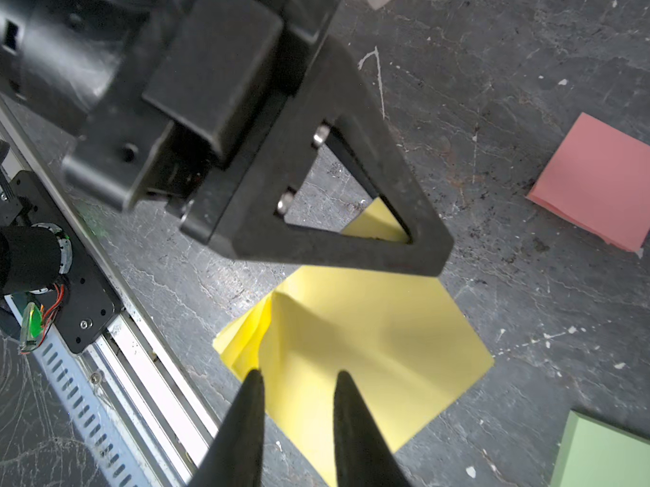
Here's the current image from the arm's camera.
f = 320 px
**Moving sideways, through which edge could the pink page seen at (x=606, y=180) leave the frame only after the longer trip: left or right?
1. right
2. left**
2

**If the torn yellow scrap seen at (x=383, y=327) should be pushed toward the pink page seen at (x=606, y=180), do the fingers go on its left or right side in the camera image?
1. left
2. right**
1

